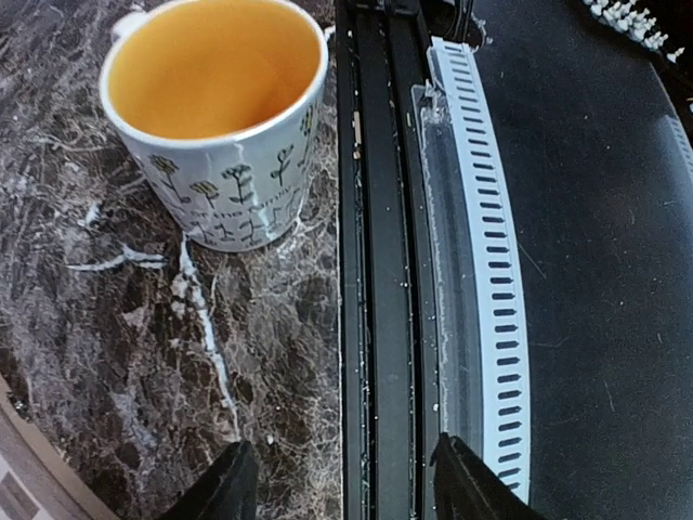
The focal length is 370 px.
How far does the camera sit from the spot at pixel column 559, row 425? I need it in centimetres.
21.3cm.
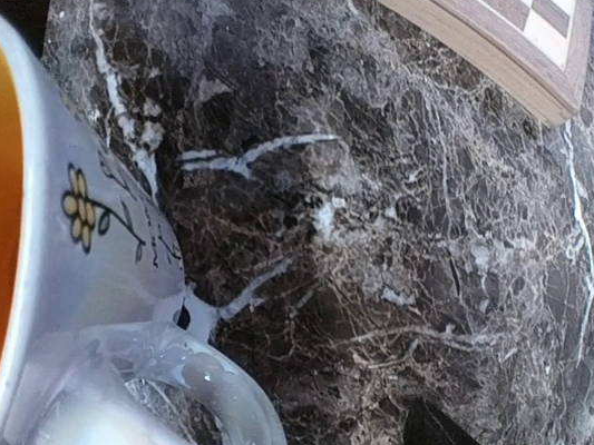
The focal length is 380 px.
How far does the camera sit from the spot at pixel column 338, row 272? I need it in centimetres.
15.9cm.
